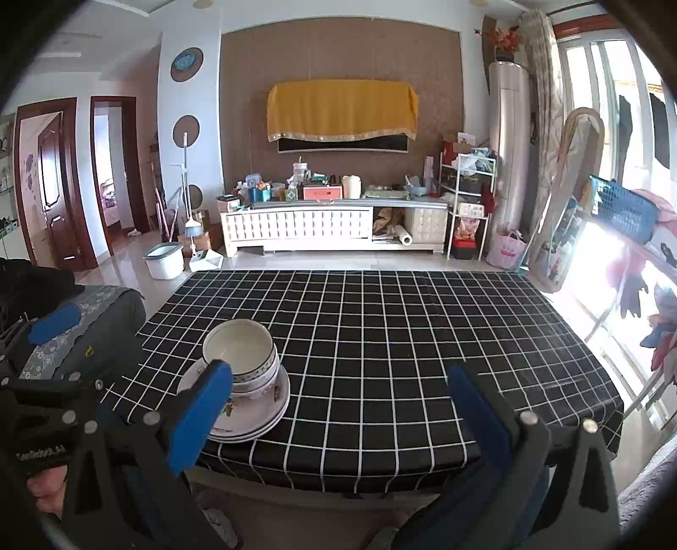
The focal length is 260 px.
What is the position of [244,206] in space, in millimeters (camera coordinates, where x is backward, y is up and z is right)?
(-1758, 596, -703)

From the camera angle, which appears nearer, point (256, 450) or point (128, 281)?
point (256, 450)

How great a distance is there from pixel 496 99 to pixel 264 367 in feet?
7.529

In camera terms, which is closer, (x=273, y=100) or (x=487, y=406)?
(x=487, y=406)

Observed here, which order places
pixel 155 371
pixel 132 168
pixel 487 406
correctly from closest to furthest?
1. pixel 487 406
2. pixel 155 371
3. pixel 132 168

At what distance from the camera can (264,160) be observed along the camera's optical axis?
6.244ft

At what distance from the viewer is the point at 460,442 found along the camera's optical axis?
0.980 feet

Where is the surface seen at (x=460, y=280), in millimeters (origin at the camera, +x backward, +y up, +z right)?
(-720, 21, 363)

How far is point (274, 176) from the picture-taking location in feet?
6.464

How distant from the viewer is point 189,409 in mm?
73

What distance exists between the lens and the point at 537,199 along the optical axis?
153.7 centimetres

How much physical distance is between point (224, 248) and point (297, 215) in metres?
0.743

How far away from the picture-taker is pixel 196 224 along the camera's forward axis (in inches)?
67.03

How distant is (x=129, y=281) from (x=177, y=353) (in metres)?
1.946

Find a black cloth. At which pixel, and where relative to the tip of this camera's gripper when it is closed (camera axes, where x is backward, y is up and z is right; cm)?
(402, 339), offset (-38.0, -6.9, 12.6)

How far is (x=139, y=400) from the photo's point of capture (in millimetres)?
336

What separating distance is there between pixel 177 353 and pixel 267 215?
59.08 inches

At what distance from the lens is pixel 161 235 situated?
2.038 m
